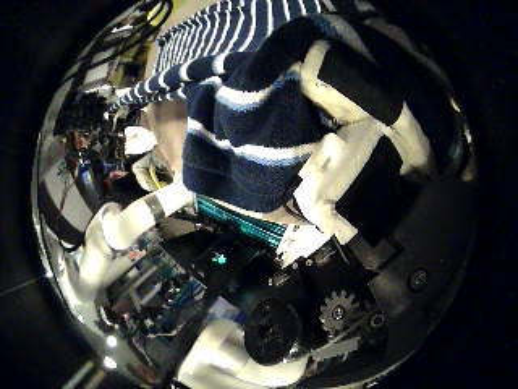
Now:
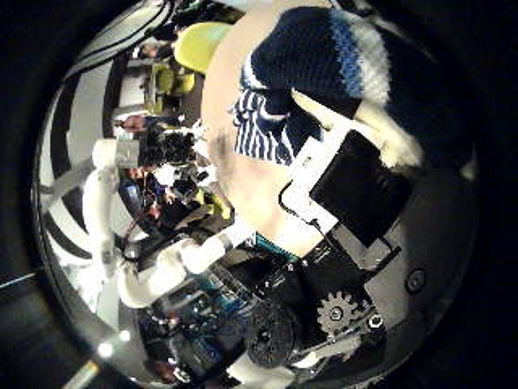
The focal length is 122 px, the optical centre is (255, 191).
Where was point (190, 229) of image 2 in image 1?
[118, 194]
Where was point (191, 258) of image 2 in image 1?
[113, 229]
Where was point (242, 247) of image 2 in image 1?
[182, 216]
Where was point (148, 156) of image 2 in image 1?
moved
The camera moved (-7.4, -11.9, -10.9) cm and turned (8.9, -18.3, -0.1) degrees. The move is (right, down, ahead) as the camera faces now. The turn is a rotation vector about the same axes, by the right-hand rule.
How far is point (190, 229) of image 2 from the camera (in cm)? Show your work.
Match in image 1: (118, 194)
Lens distortion: too large to triangulate
Depth ~ 54.2 cm
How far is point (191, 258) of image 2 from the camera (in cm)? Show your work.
Match in image 1: (113, 229)
Lens distortion: too large to triangulate
Depth ~ 38.6 cm
